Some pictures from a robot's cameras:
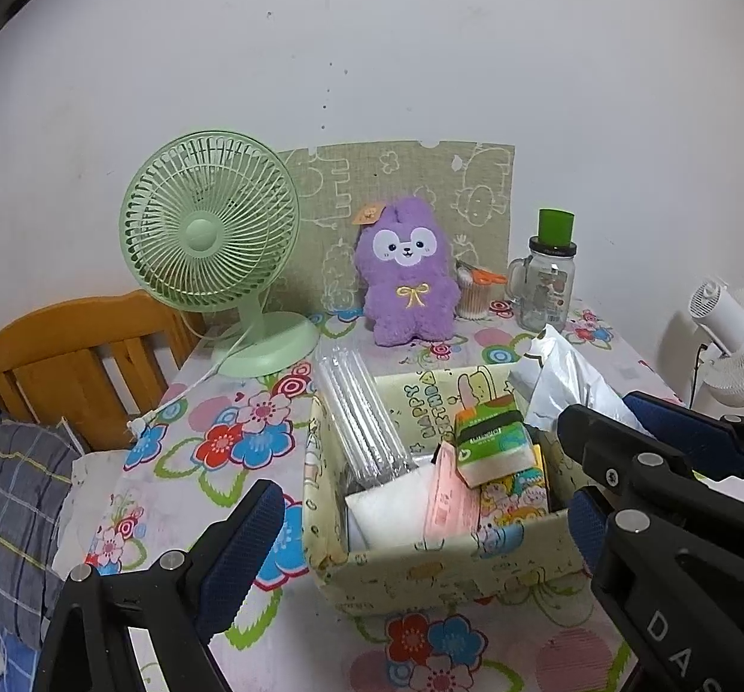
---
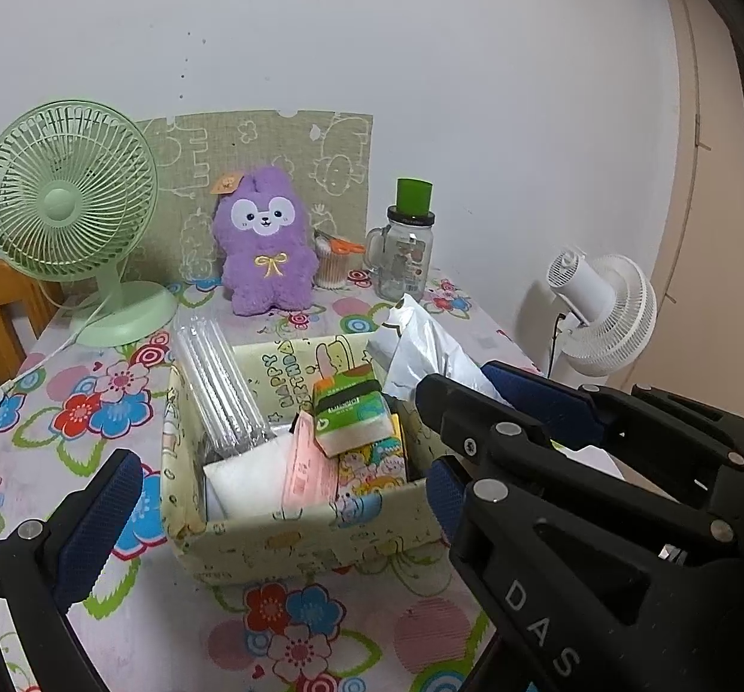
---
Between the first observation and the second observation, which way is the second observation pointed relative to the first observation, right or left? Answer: right
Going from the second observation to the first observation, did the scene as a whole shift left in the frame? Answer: no
